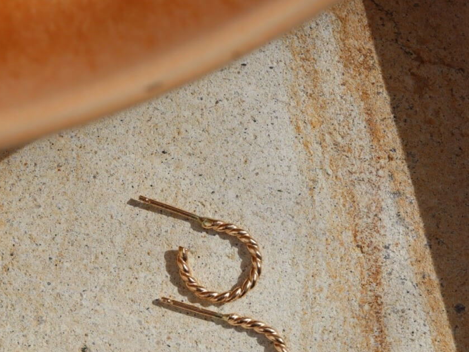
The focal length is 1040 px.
Q: Would you say the earring post at (192, 308) sits under 0.24 metres away from the camera? Return a boolean.
A: true
Q: How far is the spot at pixel (24, 321) from where the picture was taken, in meters? Number only.
A: 0.150
Q: Say which is nearer to the lens: the spot at pixel (195, 63) or the spot at pixel (240, 105).
A: spot at pixel (195, 63)
